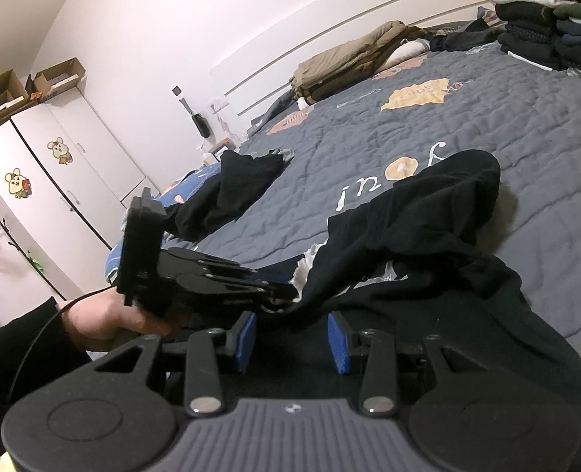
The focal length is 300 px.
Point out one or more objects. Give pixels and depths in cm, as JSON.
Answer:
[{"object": "sleeve", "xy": [466, 188], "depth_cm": 23.2}]

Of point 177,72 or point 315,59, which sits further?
point 177,72

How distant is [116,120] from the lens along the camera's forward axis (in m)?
2.103

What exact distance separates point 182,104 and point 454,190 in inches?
84.35

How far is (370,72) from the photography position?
115.5 centimetres

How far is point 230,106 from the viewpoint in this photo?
1849mm

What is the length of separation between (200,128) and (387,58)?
4.518ft

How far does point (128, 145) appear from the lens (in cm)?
225.1

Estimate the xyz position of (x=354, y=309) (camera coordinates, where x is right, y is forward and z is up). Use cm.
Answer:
(5.9, 26.1, -6.7)

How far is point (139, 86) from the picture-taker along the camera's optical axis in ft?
6.157

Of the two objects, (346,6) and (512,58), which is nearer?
(512,58)

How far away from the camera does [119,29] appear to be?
1559 millimetres

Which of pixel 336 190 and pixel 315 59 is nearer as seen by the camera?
pixel 336 190

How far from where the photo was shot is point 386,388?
0.062m

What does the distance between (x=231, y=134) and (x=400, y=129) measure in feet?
5.467

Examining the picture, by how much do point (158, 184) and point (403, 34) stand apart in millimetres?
2247

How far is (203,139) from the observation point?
2077mm

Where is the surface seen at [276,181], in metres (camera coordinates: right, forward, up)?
(-0.034, 0.703, 0.131)
